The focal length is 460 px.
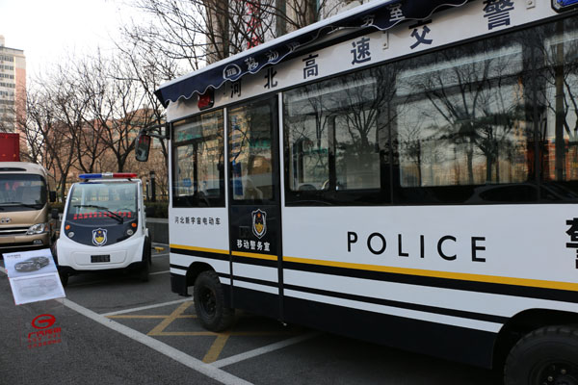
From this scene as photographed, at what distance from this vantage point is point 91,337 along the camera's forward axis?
529 cm

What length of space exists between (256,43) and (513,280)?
10.9 meters

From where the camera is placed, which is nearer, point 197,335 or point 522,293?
point 522,293

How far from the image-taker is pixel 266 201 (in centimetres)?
450

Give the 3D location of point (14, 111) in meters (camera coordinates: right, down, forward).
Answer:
(-17.20, -5.11, 28.77)

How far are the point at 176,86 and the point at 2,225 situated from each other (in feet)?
28.2

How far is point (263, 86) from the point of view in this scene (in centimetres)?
456

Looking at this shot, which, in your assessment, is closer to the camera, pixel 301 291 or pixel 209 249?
pixel 301 291

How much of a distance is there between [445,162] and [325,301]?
1.59 meters

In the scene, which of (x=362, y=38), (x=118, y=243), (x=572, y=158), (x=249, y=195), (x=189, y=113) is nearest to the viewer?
(x=572, y=158)

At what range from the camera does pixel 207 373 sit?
411 centimetres

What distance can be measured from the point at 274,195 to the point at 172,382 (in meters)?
1.88

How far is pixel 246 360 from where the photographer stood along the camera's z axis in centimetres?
446

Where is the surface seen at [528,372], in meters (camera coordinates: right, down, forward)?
(1.44, 1.08, 2.76)

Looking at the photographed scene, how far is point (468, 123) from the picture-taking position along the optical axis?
306 centimetres

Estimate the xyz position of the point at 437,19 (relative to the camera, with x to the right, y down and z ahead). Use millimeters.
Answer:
(1029, -1195, 3168)

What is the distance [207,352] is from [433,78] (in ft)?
11.2

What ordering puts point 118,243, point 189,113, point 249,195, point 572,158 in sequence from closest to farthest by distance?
point 572,158 → point 249,195 → point 189,113 → point 118,243

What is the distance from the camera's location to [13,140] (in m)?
14.1

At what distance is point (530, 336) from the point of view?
9.14 ft

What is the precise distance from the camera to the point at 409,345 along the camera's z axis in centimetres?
338

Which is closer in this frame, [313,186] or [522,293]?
[522,293]

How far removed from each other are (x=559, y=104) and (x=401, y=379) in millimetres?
2511
